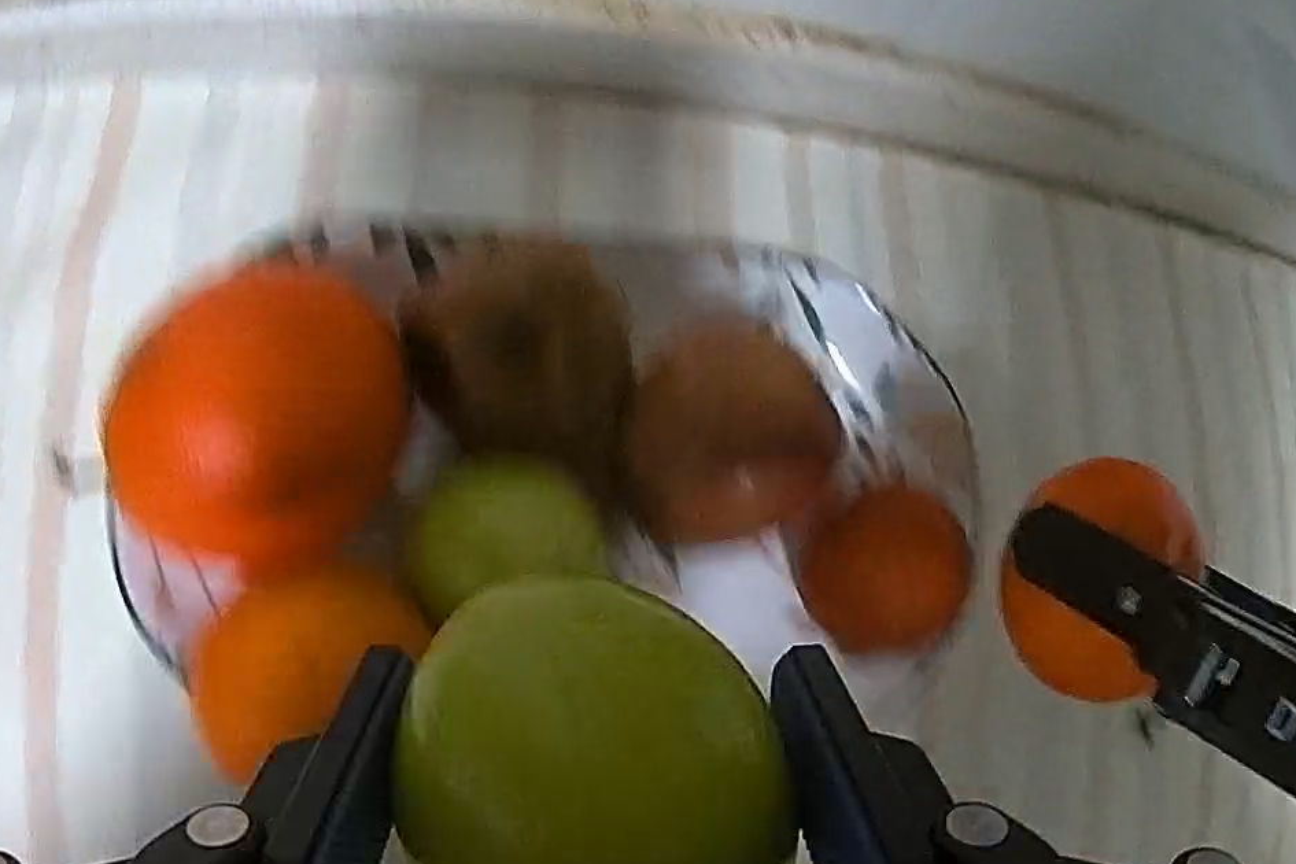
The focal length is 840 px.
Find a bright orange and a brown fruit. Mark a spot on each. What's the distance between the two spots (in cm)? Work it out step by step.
Bright orange: pixel (276, 660), depth ≈ 18.5 cm
Brown fruit: pixel (733, 443), depth ≈ 22.7 cm
Difference across the image ≈ 12.4 cm
Depth difference = 22.7 − 18.5 = 4.2 cm
Distance = √(difference across the image² + depth difference²) = √(12.4² + 4.2²) = 13.1 cm
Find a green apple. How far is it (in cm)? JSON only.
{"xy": [595, 820], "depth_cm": 8.3}
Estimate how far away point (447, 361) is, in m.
0.221
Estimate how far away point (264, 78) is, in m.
0.287
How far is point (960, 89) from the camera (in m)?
0.306
